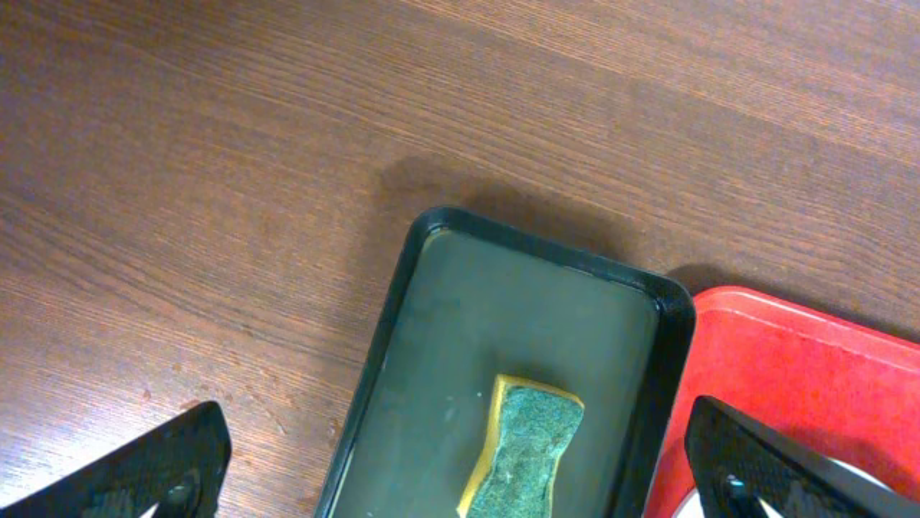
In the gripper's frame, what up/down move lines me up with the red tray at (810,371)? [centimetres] down 14.5 cm
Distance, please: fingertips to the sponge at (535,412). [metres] 0.213 m
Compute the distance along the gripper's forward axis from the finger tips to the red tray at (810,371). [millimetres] 191 mm
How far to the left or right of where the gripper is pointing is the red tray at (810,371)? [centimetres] right 25.0 cm
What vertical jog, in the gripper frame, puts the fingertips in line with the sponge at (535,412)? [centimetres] down 14.3 cm
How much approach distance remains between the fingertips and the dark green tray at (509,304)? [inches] 8.2 in
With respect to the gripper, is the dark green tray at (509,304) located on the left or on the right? right
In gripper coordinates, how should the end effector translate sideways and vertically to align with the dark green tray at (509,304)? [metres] right 0.034 m, down 0.099 m
